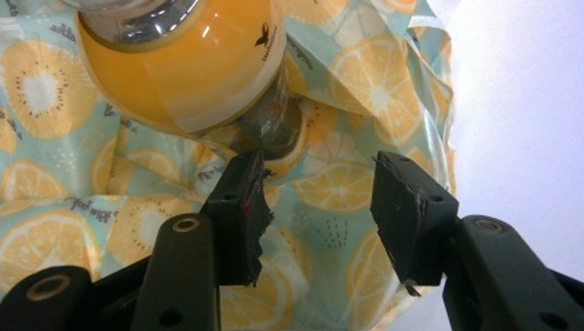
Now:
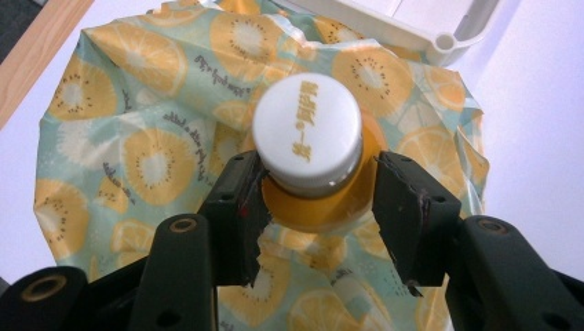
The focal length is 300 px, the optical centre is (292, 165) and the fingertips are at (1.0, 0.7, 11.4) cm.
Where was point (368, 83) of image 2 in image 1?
out of view
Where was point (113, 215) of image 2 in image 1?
[2, 157]
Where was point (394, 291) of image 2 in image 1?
[327, 244]
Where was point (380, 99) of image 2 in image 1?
[313, 4]
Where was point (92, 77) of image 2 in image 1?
out of view
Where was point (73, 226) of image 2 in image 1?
out of view
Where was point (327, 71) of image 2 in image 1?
out of view
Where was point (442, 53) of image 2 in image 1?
out of view
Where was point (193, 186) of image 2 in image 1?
[97, 121]
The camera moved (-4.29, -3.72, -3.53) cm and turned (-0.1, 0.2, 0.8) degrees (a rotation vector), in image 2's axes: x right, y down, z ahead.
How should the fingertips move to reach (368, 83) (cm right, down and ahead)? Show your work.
Same point in image 1: out of view, so can't triangulate
Depth by eye ≈ 17.4 cm
Right of the camera = (x - centre x) × depth / focal length = (368 - 292) × 17.4 / 300 = 4.4 cm
Down from the camera = (y - centre y) × depth / focal length = (83 - 165) × 17.4 / 300 = -4.8 cm
Offset = (right, down, depth) - fingertips = (4.4, -4.8, 17.4) - (1.0, 0.7, 11.4) = (3.4, -5.5, 6.0) cm
Is that point where the fingertips would close? no
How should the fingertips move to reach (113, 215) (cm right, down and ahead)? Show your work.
Same point in image 1: (2, 157)
Lens distortion: small
Corrected for the turn = (2, 157) rotated by (0.1, -0.2, -0.8) degrees = (0, 161)
Shift in x = 0 - 113 = -113 px
Pixels from centre = 0 - 292 = -292 px
Depth = (focal length × move right - pixels from centre × move ahead) / shift = (300 × (-4.29) - (-292) × (-3.53)) / (-113) = (-1287 - 1030.76) / (-113) = -2317.76 / (-113) = 20.5 cm
Right of the camera = (x - centre x) × depth / focal length = (113 - 292) × 20.5 / 300 = -12.2 cm
Down from the camera = (y - centre y) × depth / focal length = (215 - 165) × 20.5 / 300 = 3.4 cm
Offset = (right, down, depth) - fingertips = (-12.2, 3.4, 20.5) - (1.0, 0.7, 11.4) = (-13.2, 2.7, 9.1) cm
Is that point where the fingertips would close? no
